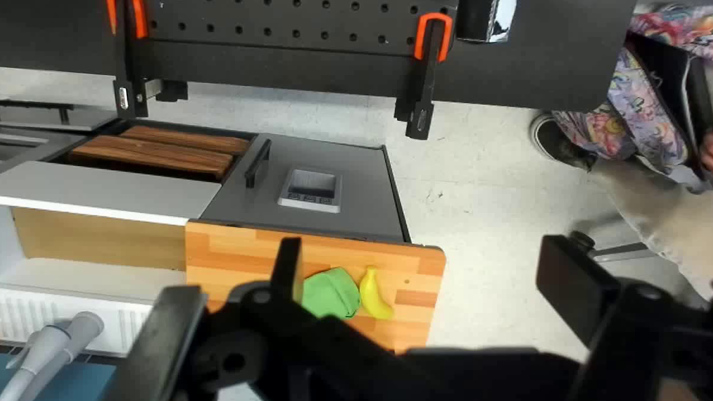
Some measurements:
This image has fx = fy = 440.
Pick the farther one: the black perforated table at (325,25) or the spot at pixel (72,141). the spot at pixel (72,141)
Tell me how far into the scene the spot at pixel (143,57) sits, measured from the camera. 46.0 cm
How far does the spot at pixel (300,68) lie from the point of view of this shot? 46.2 cm
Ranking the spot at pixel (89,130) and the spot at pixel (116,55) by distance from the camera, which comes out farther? the spot at pixel (89,130)
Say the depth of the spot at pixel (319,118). 114.0 cm
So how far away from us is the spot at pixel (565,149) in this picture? 105.7 cm
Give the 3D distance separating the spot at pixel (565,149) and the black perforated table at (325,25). 81.4 cm
